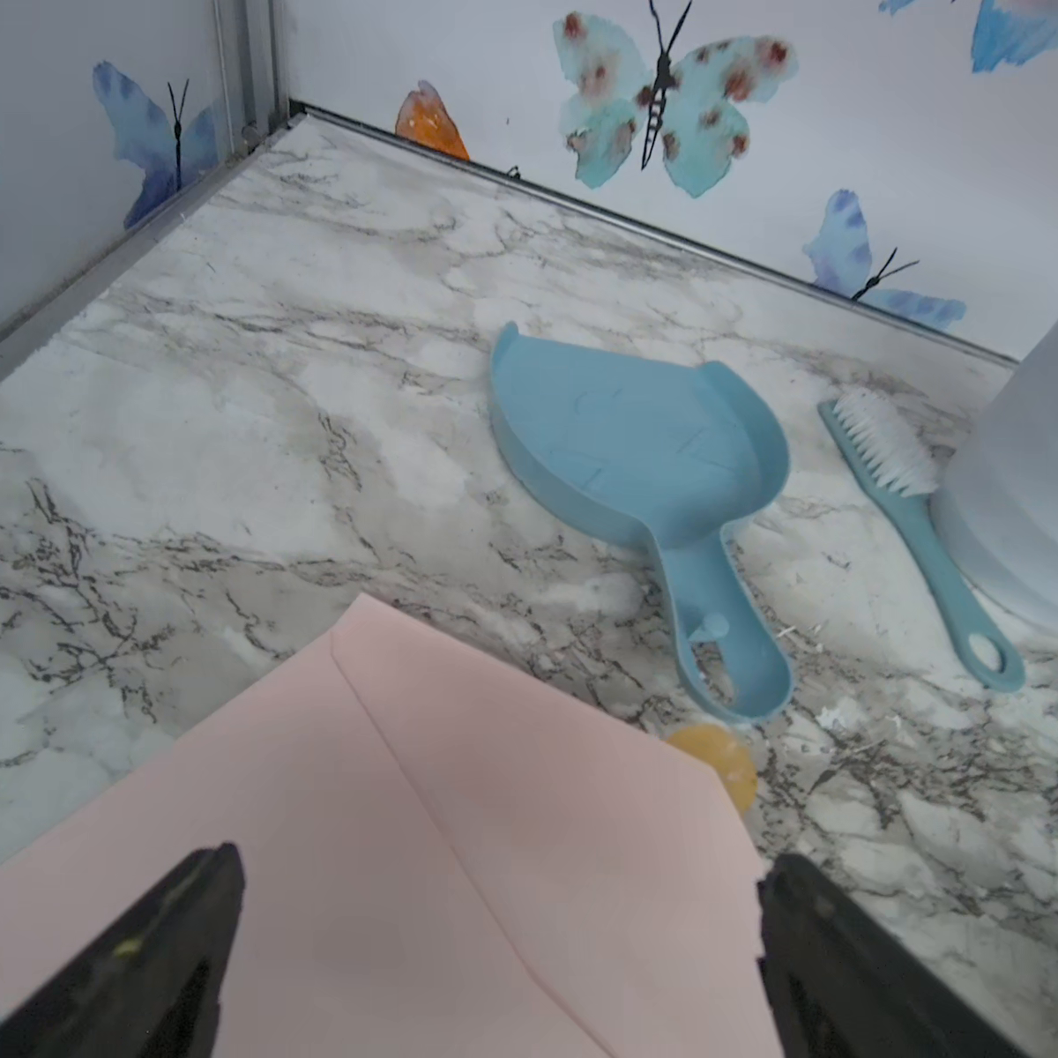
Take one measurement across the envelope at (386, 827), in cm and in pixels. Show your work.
Actual size ≈ 20.0 cm
Opposite edges: (55, 827), (742, 827)
Size in pixels = 742 - 55 = 687 px
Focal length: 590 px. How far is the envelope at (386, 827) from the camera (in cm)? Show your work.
Depth = focal length · actual size / size in pixels = 590 · 20.0 / 687 = 17.2 cm
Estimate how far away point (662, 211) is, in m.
0.444
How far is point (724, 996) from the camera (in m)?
0.164
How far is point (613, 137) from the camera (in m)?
0.414
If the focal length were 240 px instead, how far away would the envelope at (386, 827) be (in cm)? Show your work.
Depth = focal length · actual size / size in pixels = 240 · 20.0 / 687 = 7.0 cm
